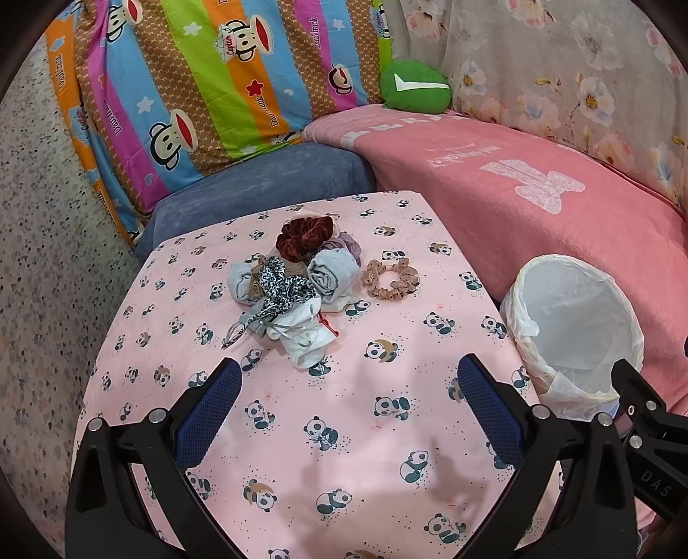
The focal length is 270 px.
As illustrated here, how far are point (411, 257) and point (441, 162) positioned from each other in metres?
0.311

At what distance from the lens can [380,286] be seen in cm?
35.4

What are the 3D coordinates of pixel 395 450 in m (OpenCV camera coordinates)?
(0.042, 0.155, 0.205)

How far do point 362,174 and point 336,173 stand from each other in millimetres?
95

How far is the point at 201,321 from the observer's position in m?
0.345

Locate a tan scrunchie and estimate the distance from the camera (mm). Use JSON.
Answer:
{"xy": [389, 279], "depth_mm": 360}

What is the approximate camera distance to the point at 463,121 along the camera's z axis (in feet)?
2.788

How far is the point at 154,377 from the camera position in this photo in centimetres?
28.0

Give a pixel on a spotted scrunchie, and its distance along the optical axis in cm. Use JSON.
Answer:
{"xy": [279, 283], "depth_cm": 28.9}

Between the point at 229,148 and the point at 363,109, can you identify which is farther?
the point at 363,109

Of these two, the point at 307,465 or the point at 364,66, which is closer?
the point at 307,465

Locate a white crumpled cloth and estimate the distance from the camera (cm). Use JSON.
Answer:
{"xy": [301, 335], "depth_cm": 27.2}

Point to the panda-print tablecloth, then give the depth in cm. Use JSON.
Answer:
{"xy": [344, 430], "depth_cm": 22.6}

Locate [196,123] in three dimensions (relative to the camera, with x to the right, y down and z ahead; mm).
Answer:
(-551, -568, 704)

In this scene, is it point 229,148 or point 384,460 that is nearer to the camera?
point 384,460

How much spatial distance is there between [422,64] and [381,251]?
1.205 metres

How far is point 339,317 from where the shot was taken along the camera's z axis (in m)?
0.324

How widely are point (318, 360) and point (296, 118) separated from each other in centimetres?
102.9

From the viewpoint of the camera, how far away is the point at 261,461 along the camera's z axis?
0.675 ft

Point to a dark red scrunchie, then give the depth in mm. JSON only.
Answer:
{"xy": [303, 236], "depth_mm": 329}

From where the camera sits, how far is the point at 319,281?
0.962 ft

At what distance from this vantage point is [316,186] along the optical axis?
2.475 ft
